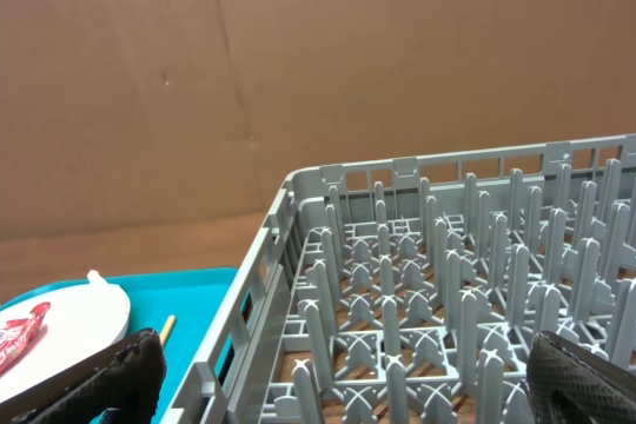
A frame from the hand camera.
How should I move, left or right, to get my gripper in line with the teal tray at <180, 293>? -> Left for the teal tray at <180, 293>.
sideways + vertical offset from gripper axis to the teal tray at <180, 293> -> You'd move 7.7in to the left and 8.0in down.
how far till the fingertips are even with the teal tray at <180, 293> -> The teal tray at <180, 293>: 11.6in.
